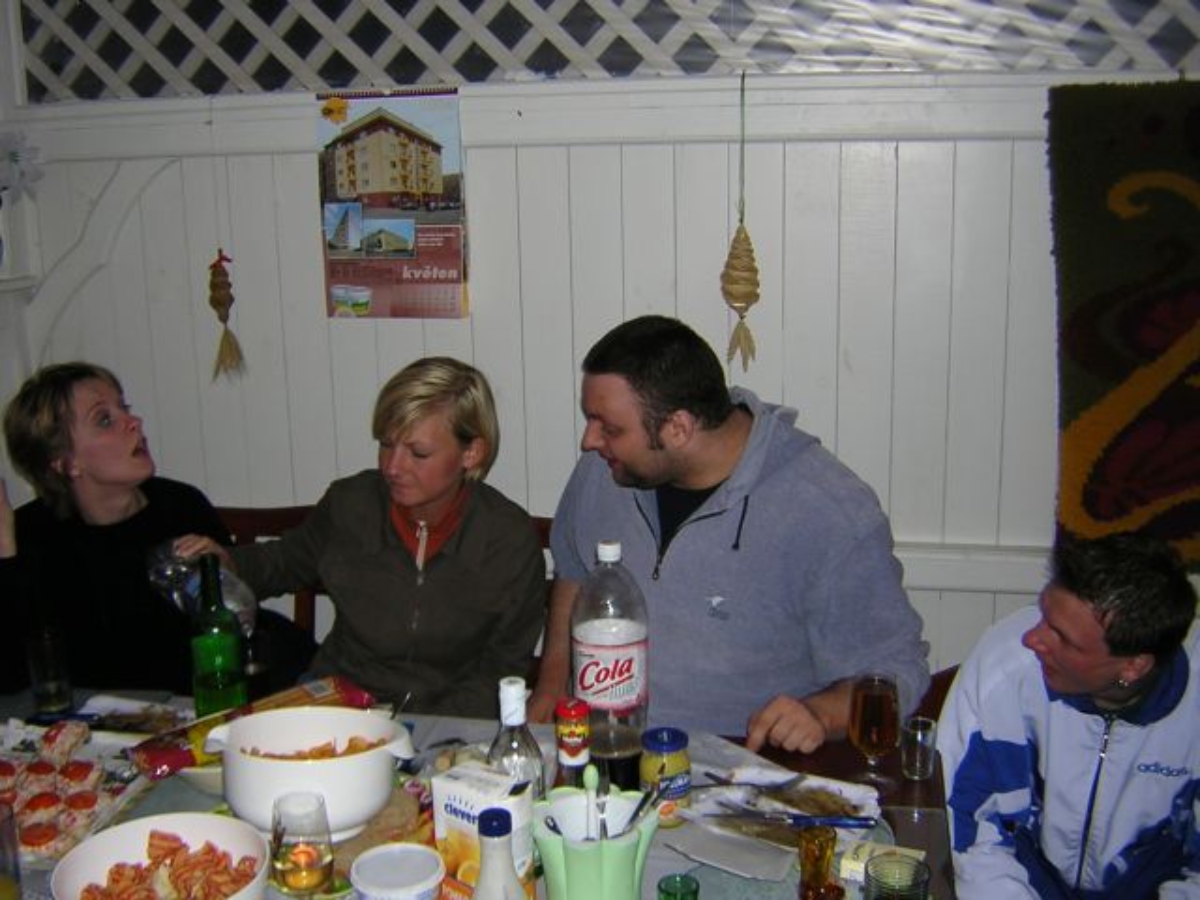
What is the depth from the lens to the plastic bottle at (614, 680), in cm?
172.5
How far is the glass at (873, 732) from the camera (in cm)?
173.6
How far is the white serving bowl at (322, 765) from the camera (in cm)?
163.6
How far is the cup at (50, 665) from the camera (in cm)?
204.1
